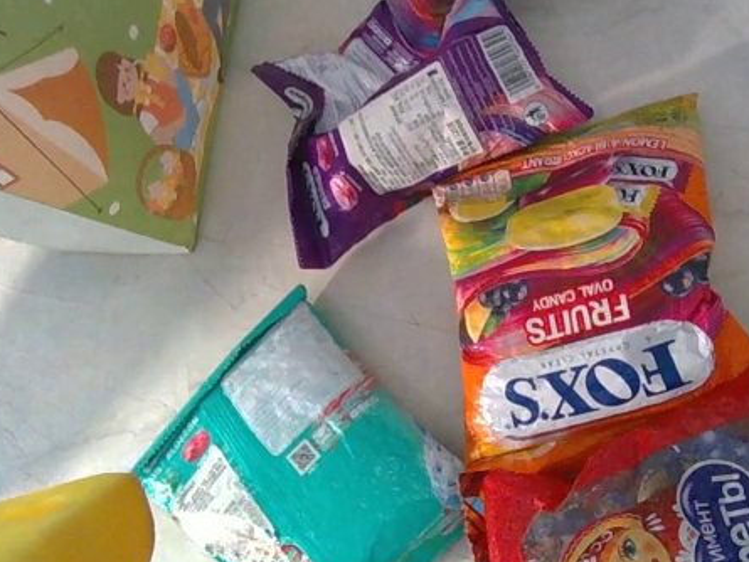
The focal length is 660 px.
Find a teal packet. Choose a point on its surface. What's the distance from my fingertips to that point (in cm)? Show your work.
Where the fingertips would meet: pixel (475, 507), depth: about 9.3 cm
Teal packet: pixel (292, 466), depth: about 29.9 cm
Forward = object depth - fingertip depth = 29.9 - 9.3 = 20.6 cm
Right of the fingertips: about -8.0 cm
Down from the fingertips: about 6.0 cm
Distance = sqrt(forward^2 + right^2 + down^2) = sqrt(20.6^2 + (-8.0)^2 + 6.0^2) = 22.9 cm
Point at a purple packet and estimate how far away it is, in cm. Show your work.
Location: (436, 86)
Edges: (287, 159), (520, 27)
Size in pixels = sqrt((520 - 287)^2 + (159 - 27)^2) = 268 px
Physical size: about 13.5 cm
Depth = focal length * physical size / size in pixels = 660 * 13.5 / 268 = 33.2 cm
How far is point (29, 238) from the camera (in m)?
0.358
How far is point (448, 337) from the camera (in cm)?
32.9
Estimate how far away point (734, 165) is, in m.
0.302
